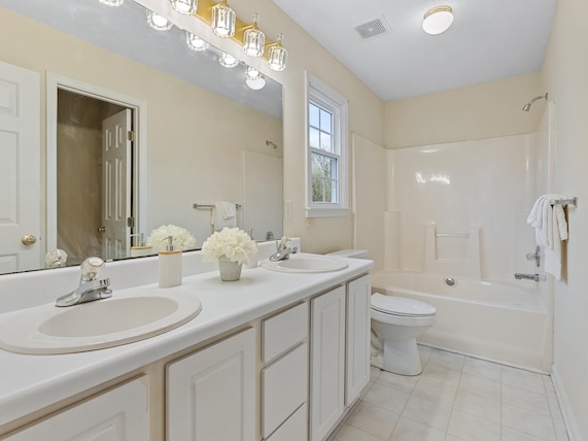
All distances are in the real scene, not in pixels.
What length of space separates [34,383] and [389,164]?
138 inches

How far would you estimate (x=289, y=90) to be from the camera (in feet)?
6.44

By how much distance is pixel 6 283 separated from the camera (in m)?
0.83

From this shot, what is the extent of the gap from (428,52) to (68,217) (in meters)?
2.68

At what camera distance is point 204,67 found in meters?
1.46

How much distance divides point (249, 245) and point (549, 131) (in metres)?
2.21

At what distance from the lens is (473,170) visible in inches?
119

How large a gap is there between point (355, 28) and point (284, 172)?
3.81 feet

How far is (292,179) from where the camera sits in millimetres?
2006

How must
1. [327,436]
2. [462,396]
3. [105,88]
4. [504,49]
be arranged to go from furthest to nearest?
1. [504,49]
2. [462,396]
3. [327,436]
4. [105,88]

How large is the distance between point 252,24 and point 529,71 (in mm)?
2618

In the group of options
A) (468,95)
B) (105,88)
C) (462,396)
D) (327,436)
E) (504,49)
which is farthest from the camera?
(468,95)

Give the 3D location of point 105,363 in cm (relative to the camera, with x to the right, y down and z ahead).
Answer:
(-36, 27, 55)

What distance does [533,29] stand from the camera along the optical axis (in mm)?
2082

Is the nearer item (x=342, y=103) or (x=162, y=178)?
(x=162, y=178)

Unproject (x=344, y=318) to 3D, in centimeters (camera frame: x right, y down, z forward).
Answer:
(24, 48, 143)

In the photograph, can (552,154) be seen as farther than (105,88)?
Yes

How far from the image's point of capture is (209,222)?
1.45m

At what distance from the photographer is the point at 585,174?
4.09 ft

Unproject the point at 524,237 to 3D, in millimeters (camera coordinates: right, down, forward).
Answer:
(2125, 157, 2737)

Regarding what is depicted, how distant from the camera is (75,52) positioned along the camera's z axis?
1.00 meters

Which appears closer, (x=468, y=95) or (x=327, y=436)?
(x=327, y=436)

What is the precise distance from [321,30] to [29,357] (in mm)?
2346
